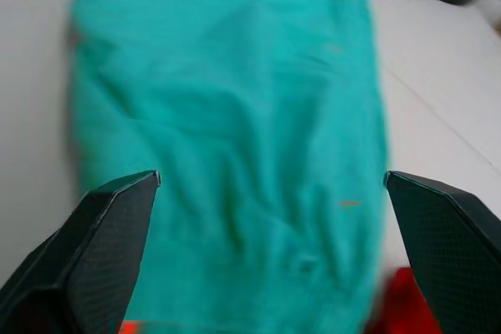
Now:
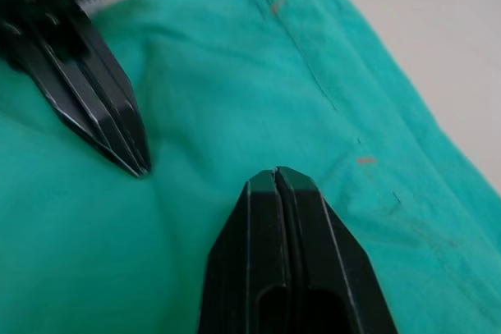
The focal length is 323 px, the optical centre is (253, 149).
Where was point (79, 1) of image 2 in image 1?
out of view
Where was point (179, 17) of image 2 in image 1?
out of view
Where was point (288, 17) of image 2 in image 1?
out of view
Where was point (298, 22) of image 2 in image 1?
out of view
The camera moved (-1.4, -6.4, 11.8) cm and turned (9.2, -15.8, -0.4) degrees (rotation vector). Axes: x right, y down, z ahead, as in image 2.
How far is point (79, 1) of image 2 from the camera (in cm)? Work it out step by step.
Match in image 1: out of view, so can't triangulate
Estimated depth ~ 12.6 cm
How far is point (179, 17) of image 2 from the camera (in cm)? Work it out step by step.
Match in image 1: out of view, so can't triangulate
Estimated depth ~ 15.5 cm
